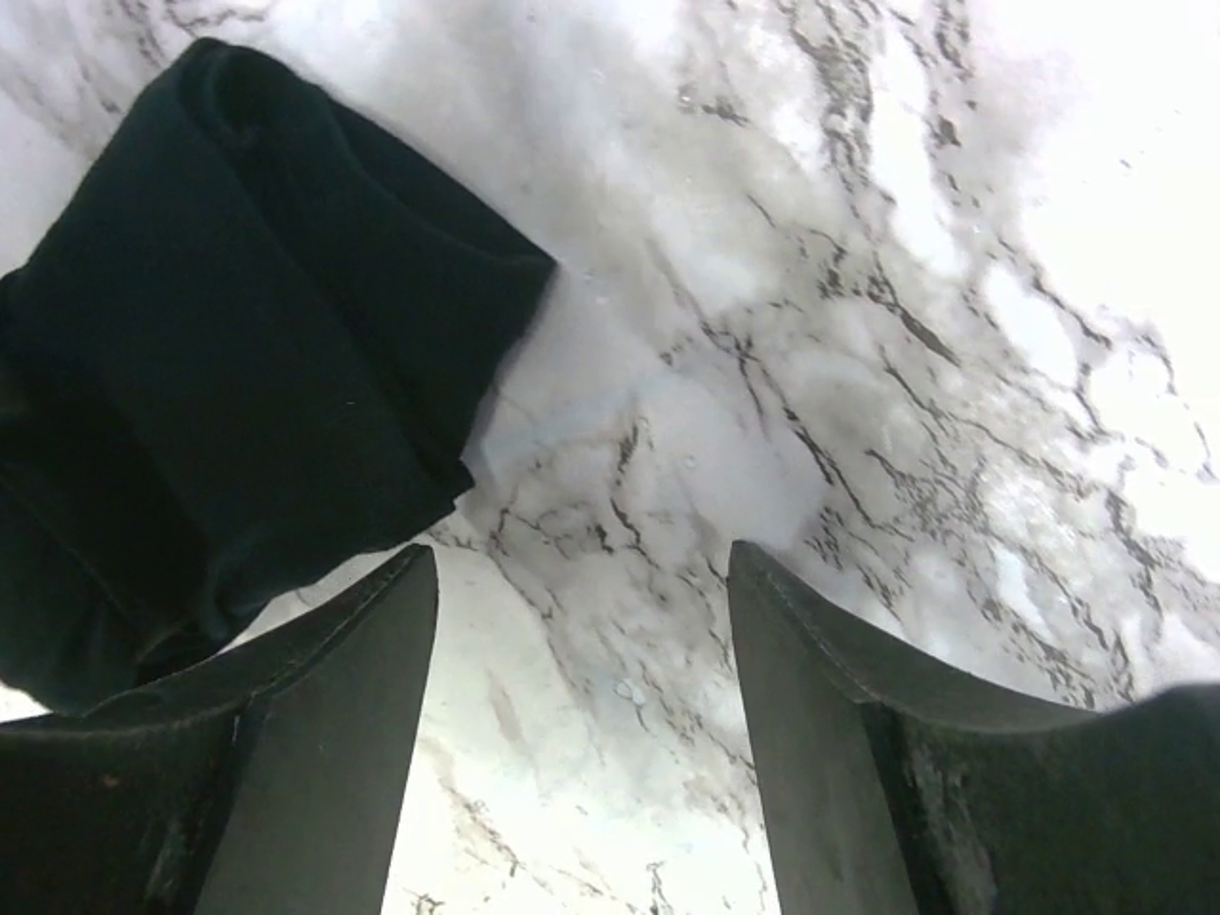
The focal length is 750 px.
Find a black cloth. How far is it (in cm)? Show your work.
Position in the image: (260, 325)
Opposite edges: (8, 684), (411, 149)
Size in pixels = √((411 − 8)² + (684 − 149)²) = 670 px
Real size ≈ 13.0 cm
Depth = focal length × real size / size in pixels = 750 × 13.0 / 670 = 14.6 cm
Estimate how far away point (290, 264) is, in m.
0.143
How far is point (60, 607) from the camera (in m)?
0.141
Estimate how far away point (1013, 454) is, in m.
0.132
